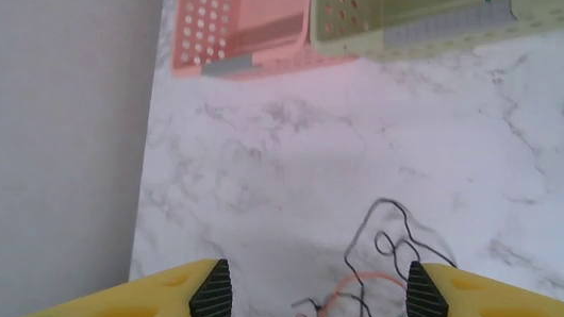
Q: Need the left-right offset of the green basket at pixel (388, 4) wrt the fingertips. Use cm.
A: right by 6.0 centimetres
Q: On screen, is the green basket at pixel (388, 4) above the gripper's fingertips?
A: yes
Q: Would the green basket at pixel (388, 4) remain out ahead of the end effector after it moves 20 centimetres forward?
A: yes
